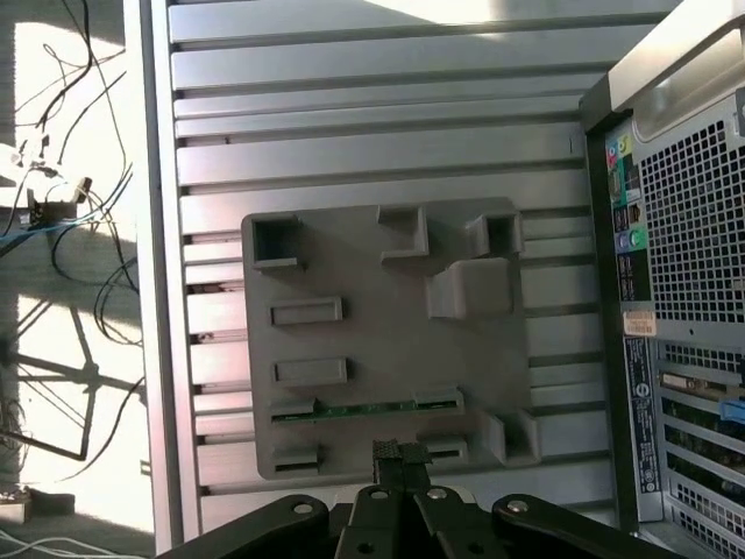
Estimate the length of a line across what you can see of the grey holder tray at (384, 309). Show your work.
True span ≈ 21.5 cm
Edge pixels: (249, 347), (524, 330)
Span in the image = √((524 − 249)² + (347 − 330)²) = 276 px
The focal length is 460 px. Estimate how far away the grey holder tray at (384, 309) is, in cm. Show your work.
Depth = focal length × true span / span in the image = 460 × 21.5 / 276 = 35.8 cm
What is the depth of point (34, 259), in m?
1.175
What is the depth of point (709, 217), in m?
0.259
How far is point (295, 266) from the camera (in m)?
0.335
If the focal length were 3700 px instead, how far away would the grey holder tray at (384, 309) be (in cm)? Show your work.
Depth = focal length × true span / span in the image = 3700 × 21.5 / 276 = 288.2 cm
